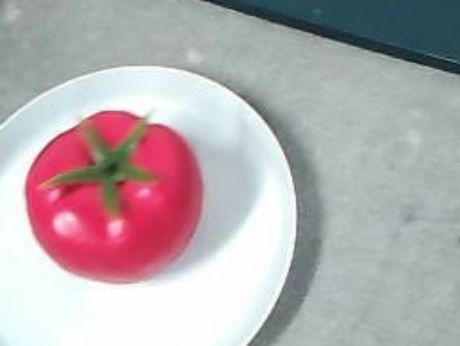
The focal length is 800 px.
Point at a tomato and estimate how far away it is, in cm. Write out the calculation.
Location: (115, 189)
Edges: (30, 169), (195, 224)
Span in pixels = √((195 − 30)² + (224 − 169)²) = 174 px
Actual span ≈ 7.9 cm
Depth = focal length × actual span ÷ span in pixels = 800 × 7.9 ÷ 174 = 36.3 cm
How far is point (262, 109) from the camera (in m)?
0.41
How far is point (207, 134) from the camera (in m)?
0.41
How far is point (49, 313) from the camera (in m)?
0.40
